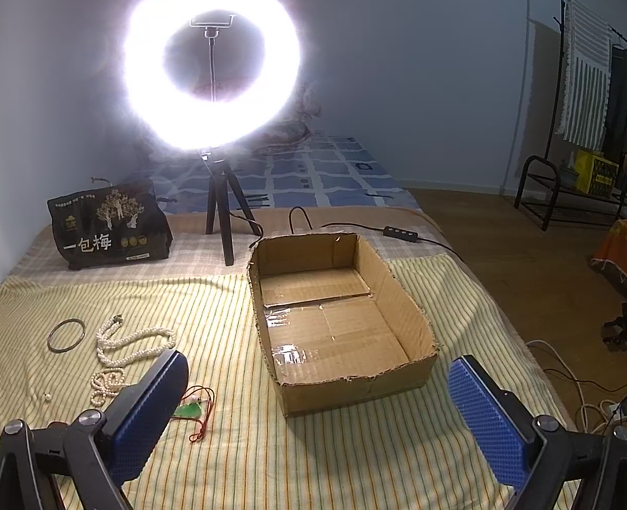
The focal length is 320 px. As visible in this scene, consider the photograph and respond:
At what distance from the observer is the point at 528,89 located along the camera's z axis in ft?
5.050

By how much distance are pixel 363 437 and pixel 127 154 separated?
4.164 feet

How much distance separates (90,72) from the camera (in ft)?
2.315

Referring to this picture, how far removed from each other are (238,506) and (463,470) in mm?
210

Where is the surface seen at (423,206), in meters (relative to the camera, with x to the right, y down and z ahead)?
(0.610, -0.269, 1.661)

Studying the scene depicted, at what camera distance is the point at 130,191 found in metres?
0.466

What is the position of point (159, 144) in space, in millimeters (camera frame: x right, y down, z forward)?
(-634, -456, 1132)

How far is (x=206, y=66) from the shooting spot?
1.336 feet

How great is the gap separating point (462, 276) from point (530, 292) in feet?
2.589

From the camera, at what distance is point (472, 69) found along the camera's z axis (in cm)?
149.5

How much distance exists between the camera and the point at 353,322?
400 mm

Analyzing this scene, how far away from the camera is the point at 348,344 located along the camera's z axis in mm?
369

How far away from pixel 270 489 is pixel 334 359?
166mm

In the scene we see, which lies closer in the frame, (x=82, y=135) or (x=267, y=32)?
(x=267, y=32)

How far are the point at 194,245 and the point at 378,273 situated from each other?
353 millimetres

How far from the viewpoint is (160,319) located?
0.397 m

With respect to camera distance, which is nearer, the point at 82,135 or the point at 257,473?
the point at 257,473

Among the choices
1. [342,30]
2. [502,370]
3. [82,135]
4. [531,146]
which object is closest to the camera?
[502,370]

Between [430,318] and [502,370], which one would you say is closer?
[502,370]

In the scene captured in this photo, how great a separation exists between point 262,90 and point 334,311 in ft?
1.139

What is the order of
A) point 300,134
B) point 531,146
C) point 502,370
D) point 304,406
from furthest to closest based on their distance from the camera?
1. point 531,146
2. point 300,134
3. point 502,370
4. point 304,406

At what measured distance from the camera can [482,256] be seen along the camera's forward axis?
1.228 metres

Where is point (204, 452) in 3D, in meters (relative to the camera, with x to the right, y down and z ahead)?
(-0.105, 0.188, 0.246)
